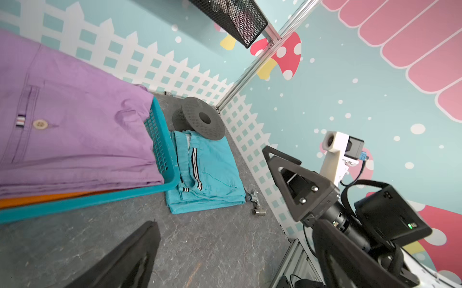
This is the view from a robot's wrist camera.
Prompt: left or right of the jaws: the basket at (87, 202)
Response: left

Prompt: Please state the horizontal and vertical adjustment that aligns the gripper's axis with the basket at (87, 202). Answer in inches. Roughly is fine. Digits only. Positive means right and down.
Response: (-8, 3)

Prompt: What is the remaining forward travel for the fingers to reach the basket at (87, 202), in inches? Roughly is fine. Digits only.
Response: 4

